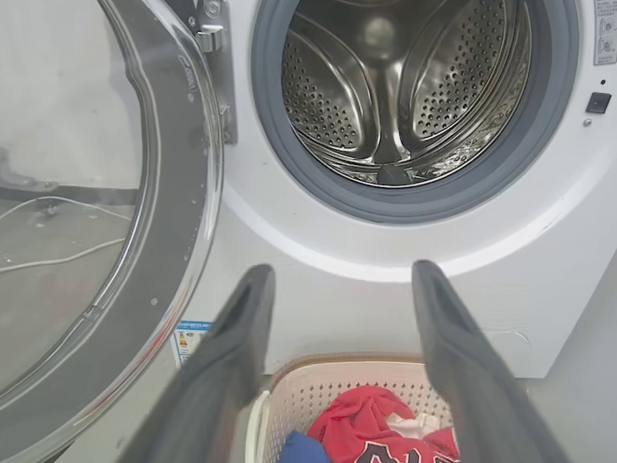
### What distance separates the point at x=22, y=378 from the camera? (Unit: metres) Reply in plain English.
Estimated at 0.300 m.

### Work out how far the point at x=536, y=97 is from the camera's viewpoint. (Unit: metres) Reply in plain English.
Somewhere near 0.440 m.

### Could you work out the distance between the point at x=218, y=19 and the point at x=443, y=64? (Unit: metres) Reply in plain English.
Roughly 0.516 m in a straight line.

### depth of the point at x=316, y=338
(Unit: metres) Reply in plain English.
About 0.613 m from the camera.

### Which of the two, the point at x=443, y=64 or the point at x=218, y=19, is further from the camera? Reply in plain English.
The point at x=443, y=64 is deeper.

### Compute the depth of the point at x=40, y=377 in camera coordinates. (Unit: metres) Reply in plain English.
I'd say 0.307 m.

### Q: distance between the point at x=536, y=97 and the point at x=40, y=377? (Unit: metres) Reply in plain English.
Just about 0.524 m.

### Is the camera more than 0.69 m away from the point at x=616, y=188? True or false?
False

